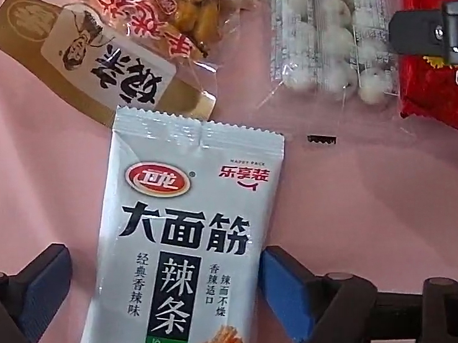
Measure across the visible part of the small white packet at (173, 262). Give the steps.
Actual size: about 5.5 cm
Edges: (98, 251), (257, 276)
Size in pixels = sqrt((257 - 98)^2 + (276 - 251)^2) = 161 px
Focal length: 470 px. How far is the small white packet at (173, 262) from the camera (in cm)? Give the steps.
Depth = focal length * actual size / size in pixels = 470 * 5.5 / 161 = 16.1 cm
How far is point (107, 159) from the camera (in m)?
0.172
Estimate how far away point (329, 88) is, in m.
0.173
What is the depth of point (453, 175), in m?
0.172
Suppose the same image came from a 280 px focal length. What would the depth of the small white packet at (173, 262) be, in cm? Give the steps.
Depth = focal length * actual size / size in pixels = 280 * 5.5 / 161 = 9.6 cm
